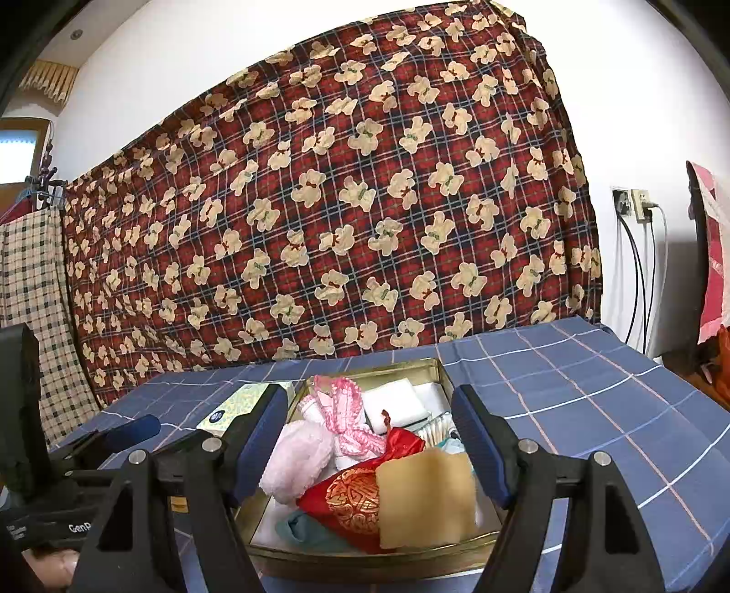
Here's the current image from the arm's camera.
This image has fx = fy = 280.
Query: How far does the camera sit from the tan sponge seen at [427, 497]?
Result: 0.137 m
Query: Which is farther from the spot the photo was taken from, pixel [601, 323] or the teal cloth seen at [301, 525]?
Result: pixel [601, 323]
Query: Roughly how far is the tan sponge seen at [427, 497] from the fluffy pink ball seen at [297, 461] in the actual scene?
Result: 0.097 m
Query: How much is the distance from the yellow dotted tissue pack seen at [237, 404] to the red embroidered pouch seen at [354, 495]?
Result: 0.229 m
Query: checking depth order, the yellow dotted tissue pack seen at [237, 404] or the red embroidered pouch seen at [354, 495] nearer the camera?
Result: the red embroidered pouch
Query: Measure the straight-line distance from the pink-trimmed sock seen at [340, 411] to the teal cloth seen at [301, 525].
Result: 0.115 m
